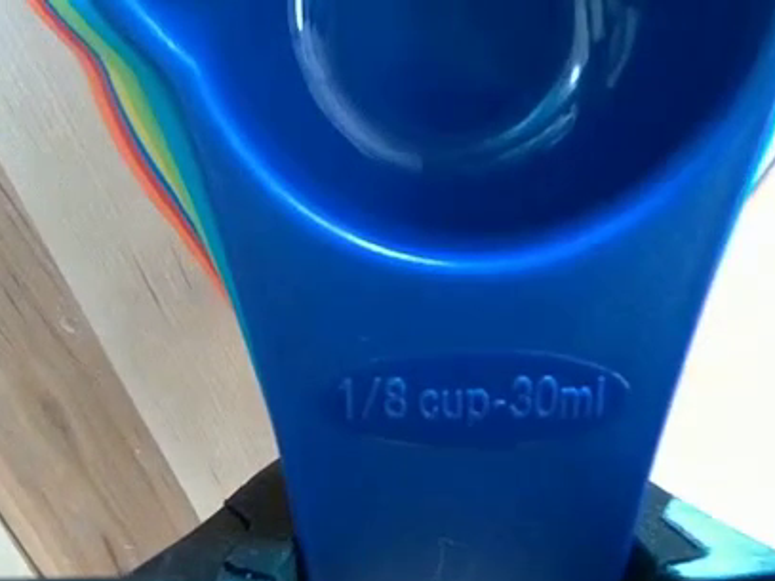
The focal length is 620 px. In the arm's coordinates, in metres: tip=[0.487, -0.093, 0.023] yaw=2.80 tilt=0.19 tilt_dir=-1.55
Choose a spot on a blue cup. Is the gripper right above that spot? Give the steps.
Blue cup: at (457, 286)
Where the gripper would land: (432, 450)
Offset right in the picture ≈ 0.000 m
Offset up in the picture ≈ 0.033 m
Picture right, in the arm's axes = (cos(yaw), sin(yaw)) = (cos(2.80), sin(2.80)) = (-0.942, 0.335)
Picture up, in the arm's axes = (-sin(yaw), cos(yaw)) = (-0.335, -0.942)
Move = offset right × picture right + offset up × picture up = 0.000 × (-0.942, 0.335) + 0.033 × (-0.335, -0.942) = (-0.011, -0.031) m
Target = tip + move = (0.487, -0.093) + (-0.011, -0.031) = (0.476, -0.124) m
Distance to move = √((-0.011)² + (-0.031)²) = 0.033 m
Lined up (within 0.02 m)? 0.033 ≥ 0.02, so no
